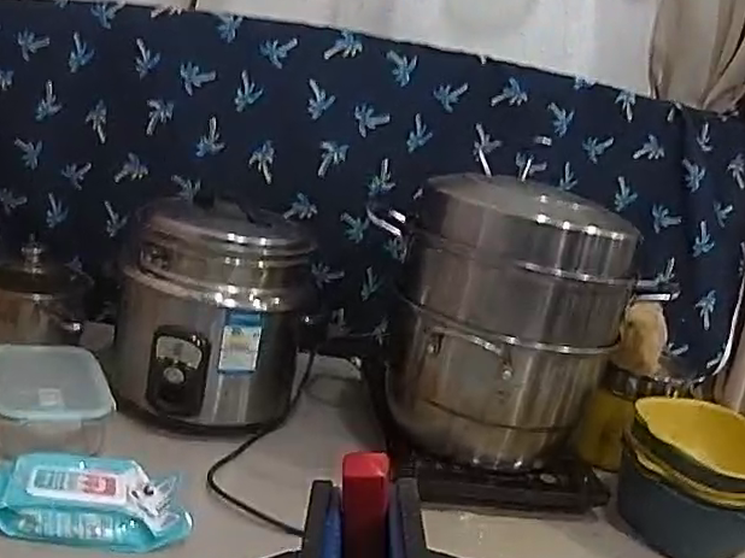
Hey, how wide's the rice cooker?
[A] 32.1 cm
[B] 22.2 cm

[B] 22.2 cm

Which one is farther, camera-wise: the rice cooker or the counter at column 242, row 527?
[A] the counter
[B] the rice cooker

[B] the rice cooker

